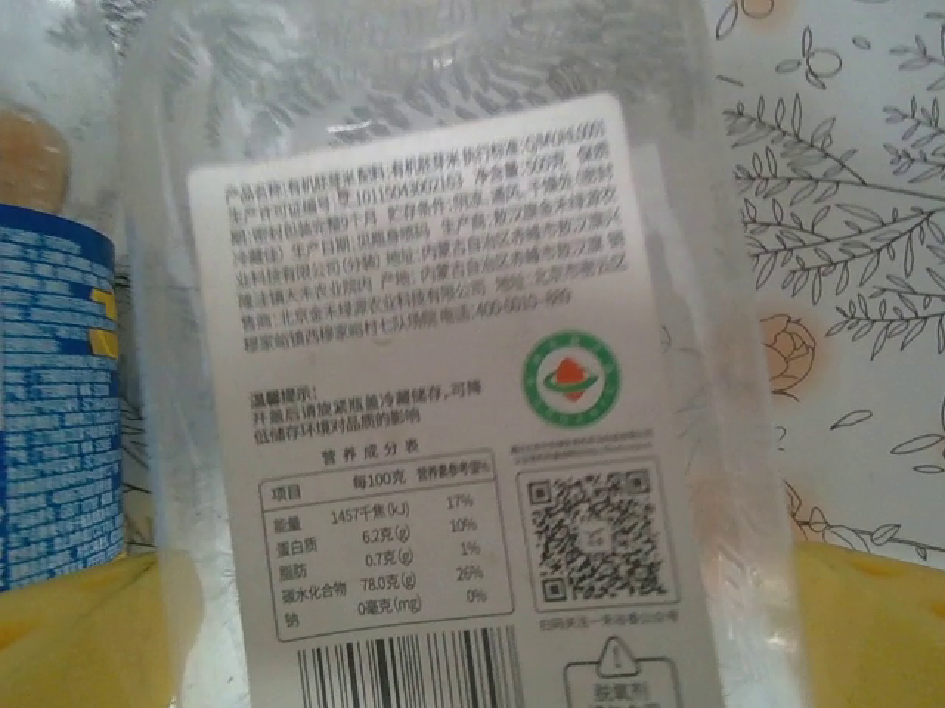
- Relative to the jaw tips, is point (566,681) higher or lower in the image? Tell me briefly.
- Point (566,681) is lower in the image.
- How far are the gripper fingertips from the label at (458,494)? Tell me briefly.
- From the end effector fingertips to the label at (458,494) it is 25 mm.
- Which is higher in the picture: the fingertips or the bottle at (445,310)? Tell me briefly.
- The bottle at (445,310) is higher in the picture.
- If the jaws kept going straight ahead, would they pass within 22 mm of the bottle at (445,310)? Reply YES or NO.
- NO
